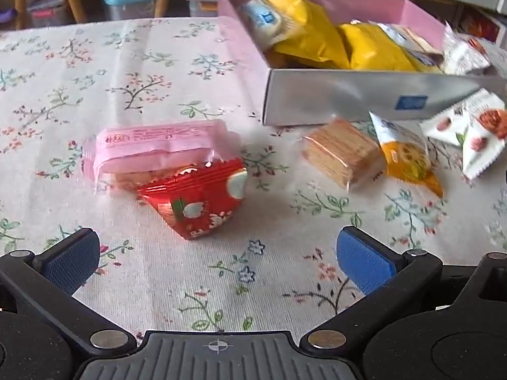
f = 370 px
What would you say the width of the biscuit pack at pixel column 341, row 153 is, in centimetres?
5.2 cm

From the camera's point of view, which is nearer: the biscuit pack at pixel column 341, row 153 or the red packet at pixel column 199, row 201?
the red packet

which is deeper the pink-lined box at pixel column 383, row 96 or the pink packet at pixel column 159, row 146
the pink-lined box

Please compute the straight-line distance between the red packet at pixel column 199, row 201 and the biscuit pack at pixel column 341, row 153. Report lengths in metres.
0.105 m

